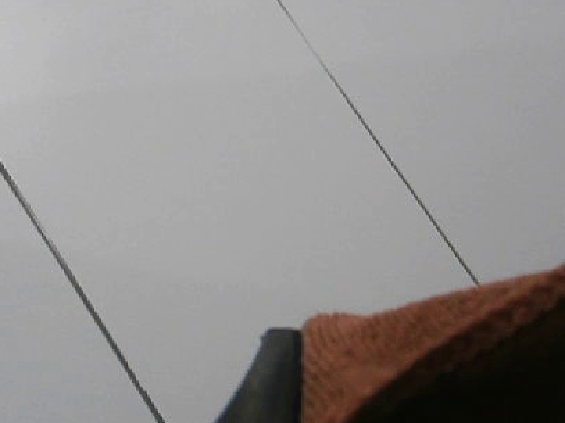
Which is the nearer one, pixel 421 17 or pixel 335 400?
pixel 335 400

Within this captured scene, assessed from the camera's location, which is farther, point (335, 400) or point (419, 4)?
point (419, 4)

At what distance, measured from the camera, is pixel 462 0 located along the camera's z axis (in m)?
0.86

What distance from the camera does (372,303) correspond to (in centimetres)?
76.8

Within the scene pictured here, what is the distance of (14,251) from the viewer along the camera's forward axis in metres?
0.73

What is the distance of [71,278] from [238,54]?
1.030 ft

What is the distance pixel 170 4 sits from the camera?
805mm

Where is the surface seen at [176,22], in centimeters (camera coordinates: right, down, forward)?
(-12.3, -22.1, 80.2)

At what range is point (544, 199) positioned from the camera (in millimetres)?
822

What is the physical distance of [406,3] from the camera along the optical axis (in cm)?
85.0

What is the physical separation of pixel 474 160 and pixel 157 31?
1.327 ft

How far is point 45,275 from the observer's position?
0.72 meters

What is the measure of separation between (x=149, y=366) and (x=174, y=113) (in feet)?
0.92

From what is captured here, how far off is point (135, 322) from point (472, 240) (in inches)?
15.49

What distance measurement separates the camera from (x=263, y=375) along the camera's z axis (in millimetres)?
98

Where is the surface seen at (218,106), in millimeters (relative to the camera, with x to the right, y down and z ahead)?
(-73, -121, 788)

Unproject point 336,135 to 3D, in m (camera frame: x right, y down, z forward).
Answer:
(0.064, -0.090, 0.801)

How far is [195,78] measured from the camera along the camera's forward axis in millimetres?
791

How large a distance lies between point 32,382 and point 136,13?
1.377 ft

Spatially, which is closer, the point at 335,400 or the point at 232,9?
the point at 335,400

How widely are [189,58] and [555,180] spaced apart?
46.4cm
